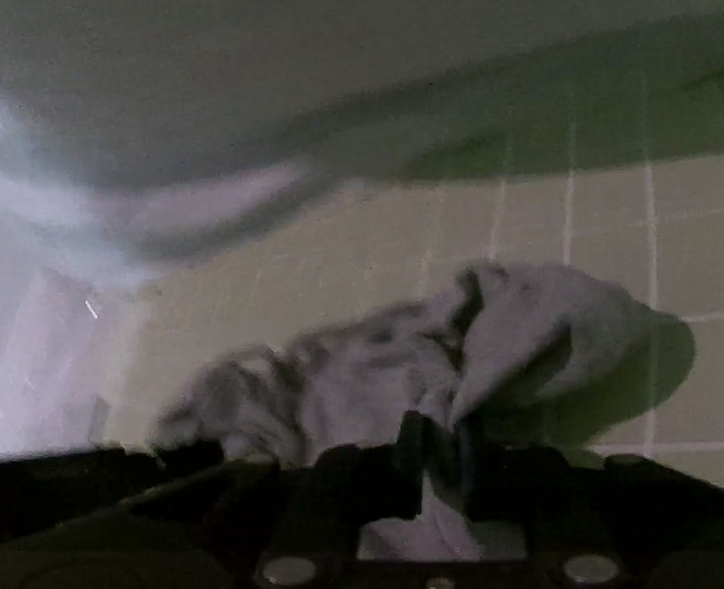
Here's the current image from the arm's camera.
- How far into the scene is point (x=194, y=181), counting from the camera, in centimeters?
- 32.4 centimeters
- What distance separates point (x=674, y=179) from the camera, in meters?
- 0.172 meters
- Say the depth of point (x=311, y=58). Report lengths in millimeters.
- 210 millimeters
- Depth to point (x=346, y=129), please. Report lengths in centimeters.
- 25.5 centimeters
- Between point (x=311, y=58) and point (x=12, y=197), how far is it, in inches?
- 16.0 inches
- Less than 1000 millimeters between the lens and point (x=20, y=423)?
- yes
